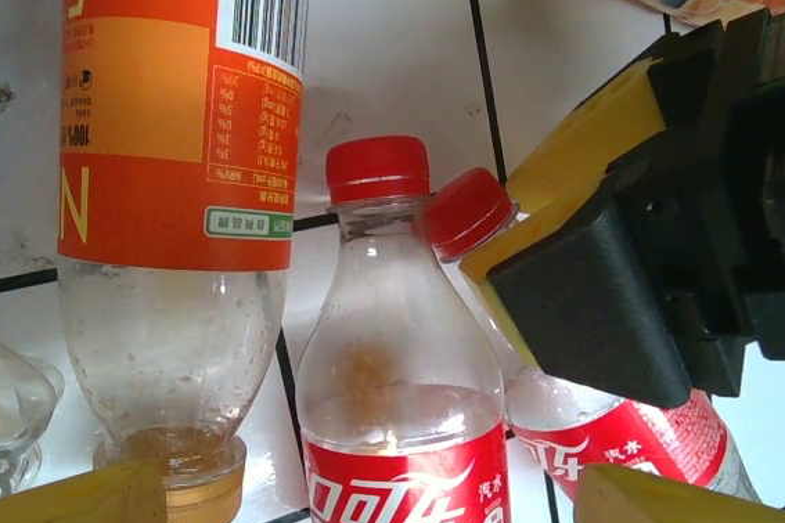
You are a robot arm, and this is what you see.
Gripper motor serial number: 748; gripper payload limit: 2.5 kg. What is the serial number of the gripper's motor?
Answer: The gripper motor's serial number is 748.
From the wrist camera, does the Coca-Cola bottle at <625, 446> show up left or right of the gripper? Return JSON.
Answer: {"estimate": "right"}
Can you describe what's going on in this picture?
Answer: Several clear plastic bottles lie on a white surface crossed by dark lines, some with red labels and caps and one with an orange label. A black and yellow gripper reaches in from the right, and two more yellow tips show along the bottom edge.
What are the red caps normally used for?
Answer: They screw onto the bottles to seal them and keep the drink from spilling.
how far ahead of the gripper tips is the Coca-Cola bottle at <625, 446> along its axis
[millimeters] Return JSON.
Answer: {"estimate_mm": 67}
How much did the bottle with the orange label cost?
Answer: The photo doesn't show what was paid for it, so I can't tell.
